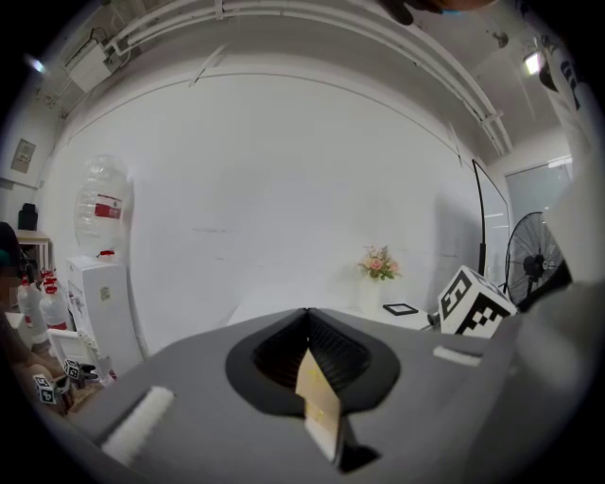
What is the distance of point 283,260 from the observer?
1.928 ft

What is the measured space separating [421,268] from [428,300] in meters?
0.255

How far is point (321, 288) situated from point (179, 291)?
0.657 metres

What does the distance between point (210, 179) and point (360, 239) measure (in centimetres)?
75.2

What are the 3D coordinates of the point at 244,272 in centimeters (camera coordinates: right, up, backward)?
(-25.0, -13.8, -56.1)

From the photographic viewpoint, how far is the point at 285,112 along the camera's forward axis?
611 millimetres

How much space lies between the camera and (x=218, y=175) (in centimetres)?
55.3

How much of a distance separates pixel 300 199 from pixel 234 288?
475 mm

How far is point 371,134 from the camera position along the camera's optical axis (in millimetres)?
692

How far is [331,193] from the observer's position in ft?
2.071

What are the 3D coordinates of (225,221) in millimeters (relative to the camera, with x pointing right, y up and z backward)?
(-333, 77, -555)

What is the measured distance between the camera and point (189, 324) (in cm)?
50.0

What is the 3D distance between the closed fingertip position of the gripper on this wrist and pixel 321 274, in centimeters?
51.6

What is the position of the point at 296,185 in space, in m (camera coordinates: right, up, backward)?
(-0.034, 0.241, -0.606)

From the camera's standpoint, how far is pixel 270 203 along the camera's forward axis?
0.587 metres

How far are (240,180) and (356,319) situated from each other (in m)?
0.660

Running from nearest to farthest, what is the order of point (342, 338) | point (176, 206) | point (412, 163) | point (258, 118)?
point (342, 338)
point (176, 206)
point (258, 118)
point (412, 163)

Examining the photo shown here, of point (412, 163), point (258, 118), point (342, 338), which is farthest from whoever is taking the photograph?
point (412, 163)

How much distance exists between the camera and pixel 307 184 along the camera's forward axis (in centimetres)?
61.5

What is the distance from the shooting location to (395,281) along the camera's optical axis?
26.72 inches

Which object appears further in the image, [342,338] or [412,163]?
[412,163]

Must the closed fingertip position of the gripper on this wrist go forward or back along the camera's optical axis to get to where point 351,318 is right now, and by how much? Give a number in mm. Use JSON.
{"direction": "back", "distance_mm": 23}

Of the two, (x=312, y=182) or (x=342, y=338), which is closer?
(x=342, y=338)

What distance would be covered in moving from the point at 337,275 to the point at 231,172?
0.668 metres

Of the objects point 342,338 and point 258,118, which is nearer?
point 342,338

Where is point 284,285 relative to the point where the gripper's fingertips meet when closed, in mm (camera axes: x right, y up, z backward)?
(-93, -143, -475)

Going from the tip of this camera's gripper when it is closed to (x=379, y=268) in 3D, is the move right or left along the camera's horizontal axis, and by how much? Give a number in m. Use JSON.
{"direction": "right", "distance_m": 0.280}
